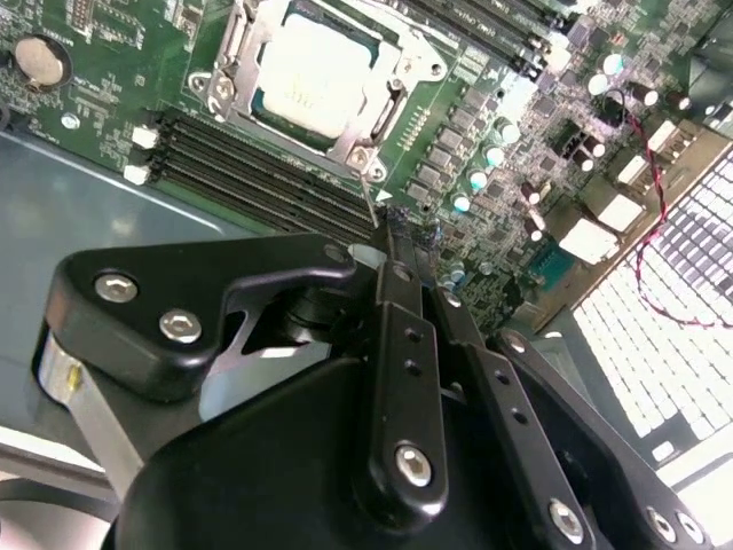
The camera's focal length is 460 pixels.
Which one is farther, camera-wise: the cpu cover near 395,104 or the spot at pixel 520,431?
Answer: the cpu cover near 395,104
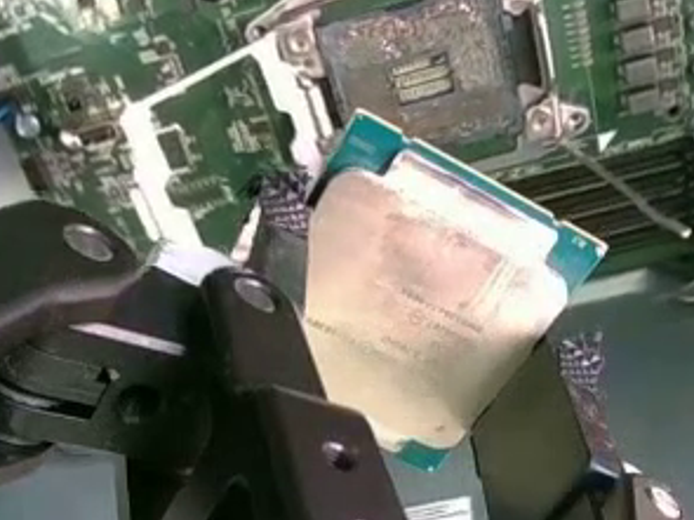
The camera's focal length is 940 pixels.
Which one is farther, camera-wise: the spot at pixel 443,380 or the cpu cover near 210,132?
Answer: the cpu cover near 210,132
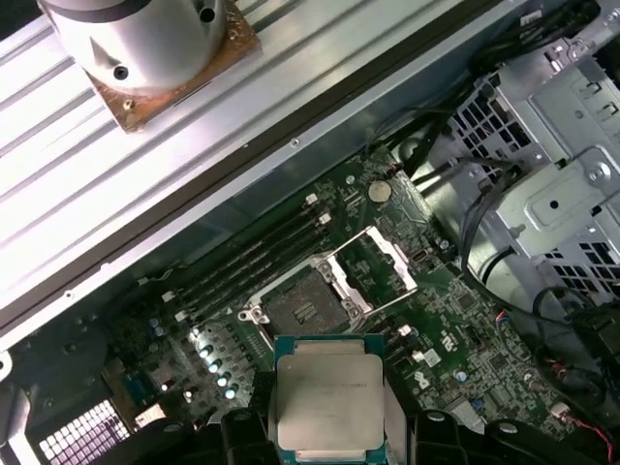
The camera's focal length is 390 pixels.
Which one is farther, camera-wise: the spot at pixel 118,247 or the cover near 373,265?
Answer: the cover near 373,265
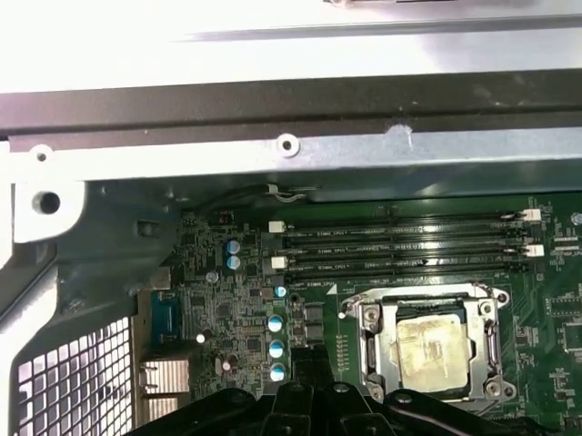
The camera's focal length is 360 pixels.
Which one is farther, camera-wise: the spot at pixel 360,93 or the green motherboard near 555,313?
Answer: the green motherboard near 555,313
